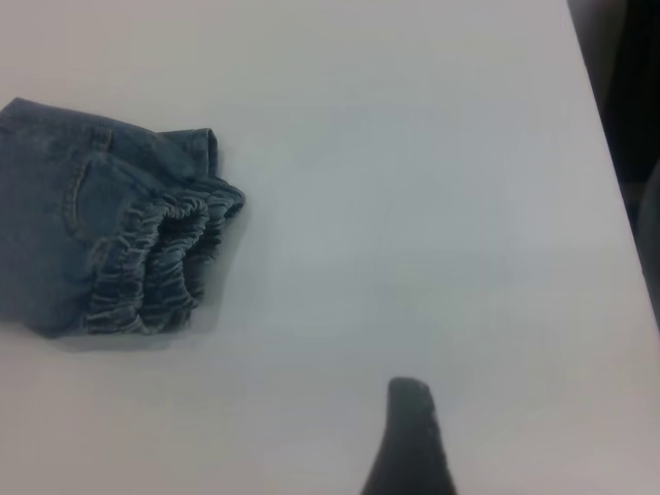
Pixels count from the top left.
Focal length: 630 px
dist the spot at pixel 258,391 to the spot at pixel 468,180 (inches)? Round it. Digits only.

9

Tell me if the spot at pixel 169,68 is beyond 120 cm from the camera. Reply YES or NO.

NO

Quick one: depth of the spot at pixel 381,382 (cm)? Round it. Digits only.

42

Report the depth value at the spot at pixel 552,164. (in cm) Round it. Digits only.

50

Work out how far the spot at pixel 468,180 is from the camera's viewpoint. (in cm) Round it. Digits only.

50

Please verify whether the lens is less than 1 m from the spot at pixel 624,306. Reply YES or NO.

YES

